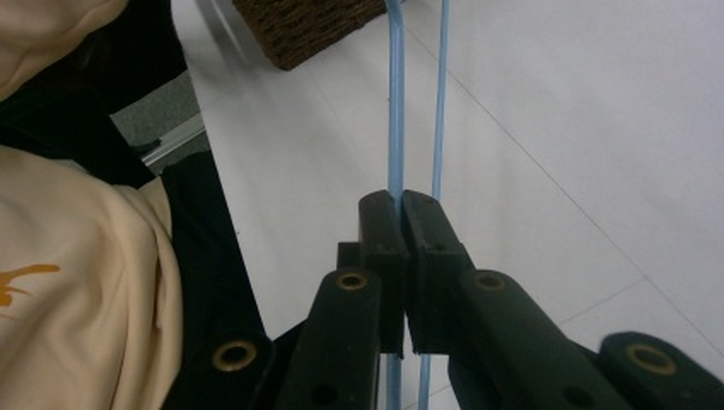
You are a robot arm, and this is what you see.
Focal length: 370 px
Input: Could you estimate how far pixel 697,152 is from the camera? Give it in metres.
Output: I'd say 0.21 metres.
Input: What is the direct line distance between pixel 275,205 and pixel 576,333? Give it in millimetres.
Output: About 204 millimetres apart.
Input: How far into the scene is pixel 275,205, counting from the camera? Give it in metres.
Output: 0.28 metres, roughly.
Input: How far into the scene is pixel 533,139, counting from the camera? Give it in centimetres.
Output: Depth: 24 centimetres.
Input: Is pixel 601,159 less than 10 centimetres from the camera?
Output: no
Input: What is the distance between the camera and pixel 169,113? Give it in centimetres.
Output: It's 141 centimetres away.
